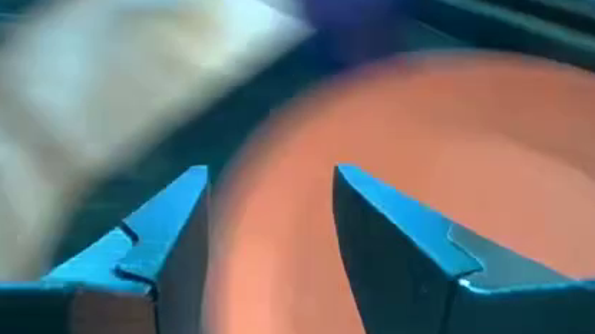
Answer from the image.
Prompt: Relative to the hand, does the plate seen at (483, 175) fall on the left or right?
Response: right

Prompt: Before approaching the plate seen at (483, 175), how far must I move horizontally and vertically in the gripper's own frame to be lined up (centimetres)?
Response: right 13.0 / down 7.2

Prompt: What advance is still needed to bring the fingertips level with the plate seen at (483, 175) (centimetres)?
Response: 13.4

